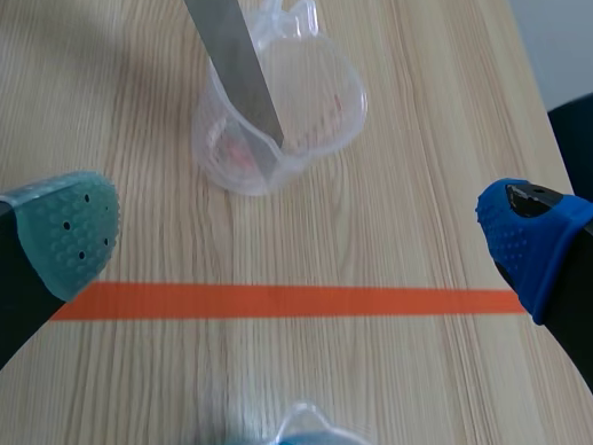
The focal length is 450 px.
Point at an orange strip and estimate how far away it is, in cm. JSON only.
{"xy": [107, 299], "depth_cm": 23.7}
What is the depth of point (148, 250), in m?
0.258
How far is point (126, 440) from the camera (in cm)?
21.7
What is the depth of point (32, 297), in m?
0.084
